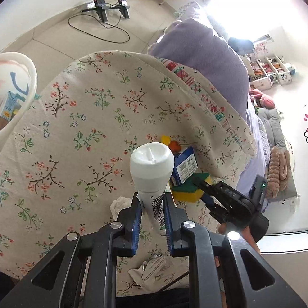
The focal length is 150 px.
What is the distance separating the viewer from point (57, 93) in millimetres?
177

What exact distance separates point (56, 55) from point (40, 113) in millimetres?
593

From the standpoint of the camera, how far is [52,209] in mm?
152

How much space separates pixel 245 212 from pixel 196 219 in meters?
0.203

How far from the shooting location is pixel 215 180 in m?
0.392

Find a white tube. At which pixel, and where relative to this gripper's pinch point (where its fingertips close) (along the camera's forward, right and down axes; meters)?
(151, 166), offset (-0.043, 0.000, -0.033)

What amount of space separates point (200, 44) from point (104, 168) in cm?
29.6

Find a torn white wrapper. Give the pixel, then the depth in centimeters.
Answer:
(153,267), 22.3 centimeters

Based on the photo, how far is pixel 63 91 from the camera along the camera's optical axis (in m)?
0.186

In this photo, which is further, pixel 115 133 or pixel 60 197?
pixel 115 133

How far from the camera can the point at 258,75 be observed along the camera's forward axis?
7.270 ft

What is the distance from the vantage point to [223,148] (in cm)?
35.7

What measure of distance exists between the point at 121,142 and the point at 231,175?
383mm

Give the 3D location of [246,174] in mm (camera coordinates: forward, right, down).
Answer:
(579, 437, 91)

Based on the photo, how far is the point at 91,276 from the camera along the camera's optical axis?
0.039 m

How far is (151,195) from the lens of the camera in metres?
0.100

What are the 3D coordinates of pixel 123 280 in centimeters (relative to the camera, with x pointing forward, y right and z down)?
(19.1, -5.7, 23.4)

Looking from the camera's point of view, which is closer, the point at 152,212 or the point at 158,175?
the point at 158,175

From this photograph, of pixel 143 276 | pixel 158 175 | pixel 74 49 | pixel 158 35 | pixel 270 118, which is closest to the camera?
pixel 158 175

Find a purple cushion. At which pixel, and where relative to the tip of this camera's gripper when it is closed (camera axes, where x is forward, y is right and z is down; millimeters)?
[205,54], offset (102, 103, -241)

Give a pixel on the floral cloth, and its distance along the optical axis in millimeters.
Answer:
(86, 119), 212 millimeters
